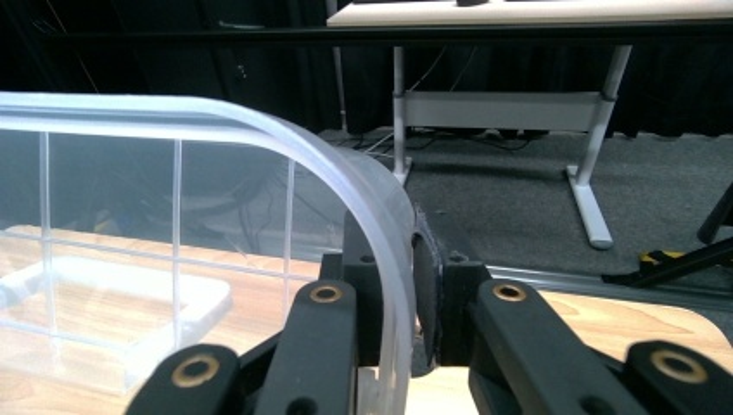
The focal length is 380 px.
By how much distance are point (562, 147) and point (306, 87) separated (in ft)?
4.32

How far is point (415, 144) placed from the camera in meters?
1.94

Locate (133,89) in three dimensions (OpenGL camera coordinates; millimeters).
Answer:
(-800, 409, -1289)

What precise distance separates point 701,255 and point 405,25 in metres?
0.99

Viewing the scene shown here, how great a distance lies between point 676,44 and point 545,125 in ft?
2.23

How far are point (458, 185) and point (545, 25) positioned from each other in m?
0.87

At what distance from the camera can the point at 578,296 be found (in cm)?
34.7

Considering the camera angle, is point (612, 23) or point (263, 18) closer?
point (612, 23)

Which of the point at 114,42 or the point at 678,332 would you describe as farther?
the point at 114,42

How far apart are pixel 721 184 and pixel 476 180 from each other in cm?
97.6

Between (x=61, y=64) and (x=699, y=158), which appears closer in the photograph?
(x=61, y=64)

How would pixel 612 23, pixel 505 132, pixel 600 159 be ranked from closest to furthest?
pixel 612 23, pixel 600 159, pixel 505 132

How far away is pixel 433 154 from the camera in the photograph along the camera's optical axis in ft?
6.10

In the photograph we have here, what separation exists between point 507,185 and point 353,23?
0.99 meters

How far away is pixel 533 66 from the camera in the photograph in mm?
1665

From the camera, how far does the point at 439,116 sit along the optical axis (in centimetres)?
154.1

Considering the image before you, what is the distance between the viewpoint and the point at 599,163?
170.4cm

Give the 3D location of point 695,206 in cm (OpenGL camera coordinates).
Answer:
(126.8, 0.3, -143.3)

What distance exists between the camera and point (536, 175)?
165.6 cm

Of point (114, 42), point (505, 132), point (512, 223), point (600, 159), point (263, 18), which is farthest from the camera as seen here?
point (505, 132)

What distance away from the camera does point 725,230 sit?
1.06 metres

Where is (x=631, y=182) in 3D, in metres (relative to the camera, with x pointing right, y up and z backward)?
(1.126, 0.106, -1.579)

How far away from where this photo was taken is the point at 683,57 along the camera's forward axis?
5.323 feet
